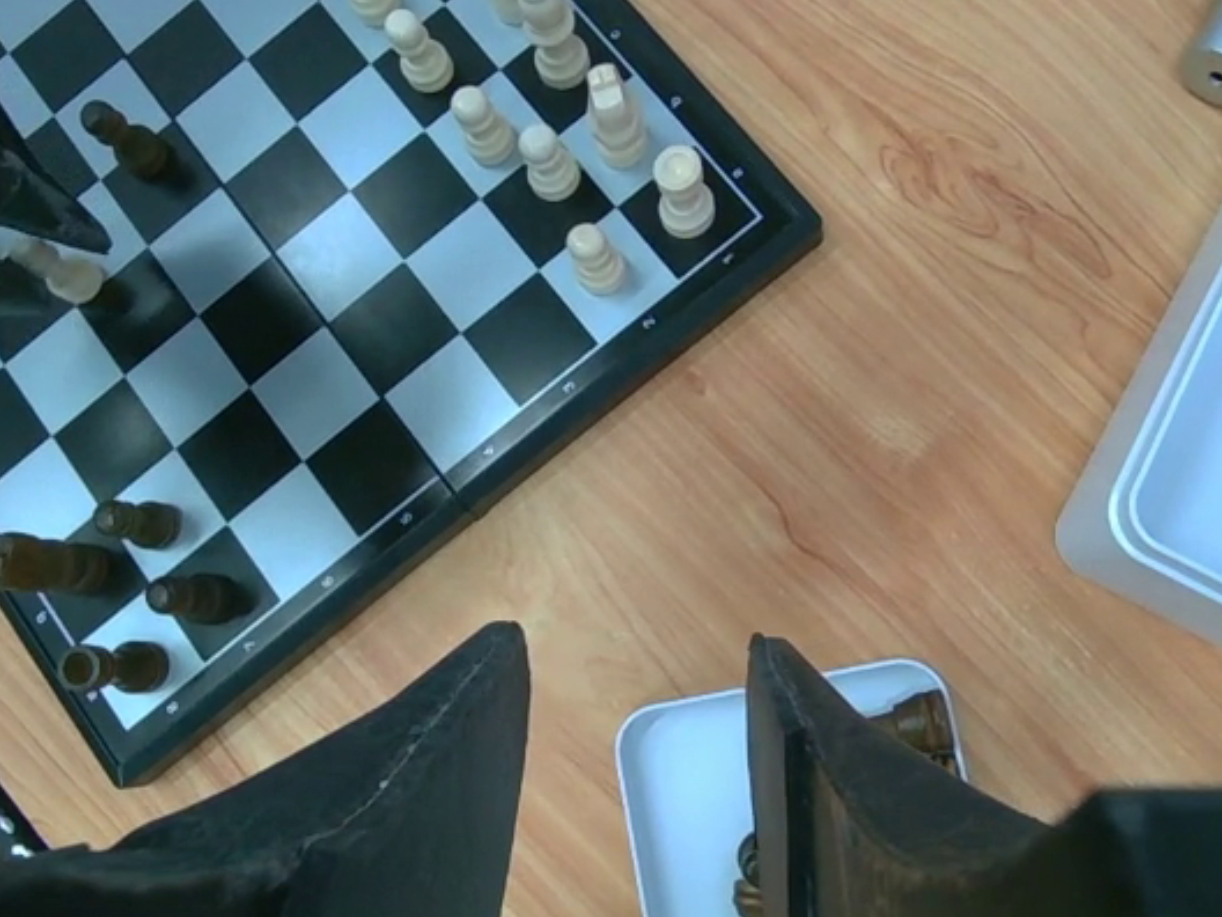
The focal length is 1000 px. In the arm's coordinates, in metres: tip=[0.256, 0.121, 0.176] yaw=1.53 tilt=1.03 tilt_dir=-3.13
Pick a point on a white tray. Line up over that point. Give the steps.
White tray: at (679, 746)
Spot straight below the gripper: (699, 666)
Offset right in the image ≈ -0.006 m
Offset up in the image ≈ -0.024 m
Image right, in the arm's axes = (cos(yaw), sin(yaw)) = (cos(1.53), sin(1.53)) = (0.041, 0.999)
Image up, in the arm's axes = (-sin(yaw), cos(yaw)) = (-0.999, 0.041)
Move = offset right × image right + offset up × image up = -0.006 × (0.041, 0.999) + (-0.024) × (-0.999, 0.041) = (0.024, -0.007) m
Target = tip + move = (0.256, 0.121) + (0.024, -0.007) = (0.280, 0.114) m
Length of the move = √(0.024² + (-0.007)²) = 0.025 m
Lined up before moving (within 0.02 m)? 0.025 ≥ 0.02, so no
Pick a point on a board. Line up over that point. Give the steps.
Board: at (346, 350)
Spot straight below the gripper: (699, 666)
Offset right in the image ≈ -0.112 m
Offset up in the image ≈ 0.101 m
Image right, in the arm's axes = (cos(yaw), sin(yaw)) = (cos(1.53), sin(1.53)) = (0.041, 0.999)
Image up, in the arm's axes = (-sin(yaw), cos(yaw)) = (-0.999, 0.041)
Move = offset right × image right + offset up × image up = -0.112 × (0.041, 0.999) + 0.101 × (-0.999, 0.041) = (-0.105, -0.108) m
Target = tip + move = (0.256, 0.121) + (-0.105, -0.108) = (0.151, 0.013) m
Length of the move = √((-0.105)² + (-0.108)²) = 0.151 m
Lined up before moving (within 0.02 m)? 0.151 ≥ 0.02, so no
